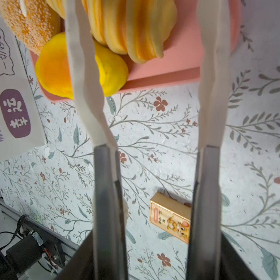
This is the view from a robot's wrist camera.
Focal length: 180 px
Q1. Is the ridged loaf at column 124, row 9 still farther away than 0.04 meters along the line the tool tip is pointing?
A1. Yes

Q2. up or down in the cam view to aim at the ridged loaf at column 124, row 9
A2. Up

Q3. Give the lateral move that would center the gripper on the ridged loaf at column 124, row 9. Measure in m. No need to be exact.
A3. Left: 0.02 meters

